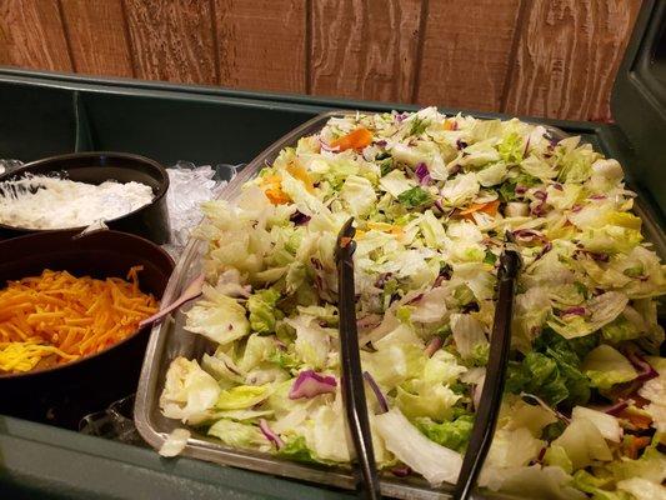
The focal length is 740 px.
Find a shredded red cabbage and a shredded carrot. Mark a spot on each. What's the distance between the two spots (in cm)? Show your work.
Shredded red cabbage: pixel (311, 385), depth ≈ 52.9 cm
Shredded carrot: pixel (354, 140), depth ≈ 78.4 cm
Gap across the image ≈ 21.5 cm
Depth gap = 78.4 - 52.9 = 25.5 cm
Distance = sqrt(gap across the image^2 + depth gap^2) = sqrt(21.5^2 + 25.5^2) = 33.4 cm
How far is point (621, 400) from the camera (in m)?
0.531
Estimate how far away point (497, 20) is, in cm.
97.8
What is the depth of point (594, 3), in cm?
95.5
